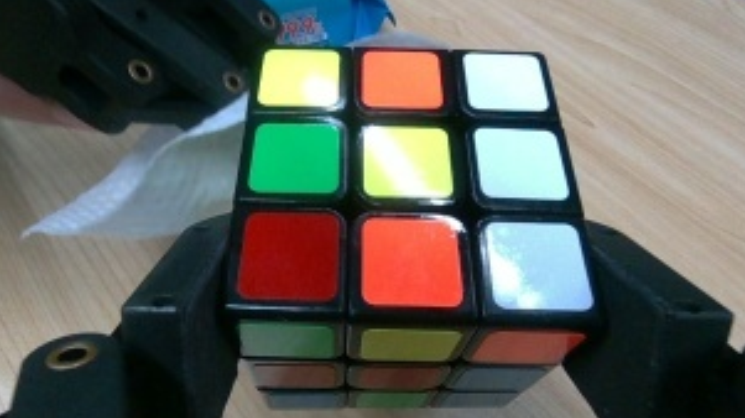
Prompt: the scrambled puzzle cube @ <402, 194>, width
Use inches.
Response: 1.9

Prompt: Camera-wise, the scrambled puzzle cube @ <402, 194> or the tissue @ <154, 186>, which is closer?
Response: scrambled puzzle cube

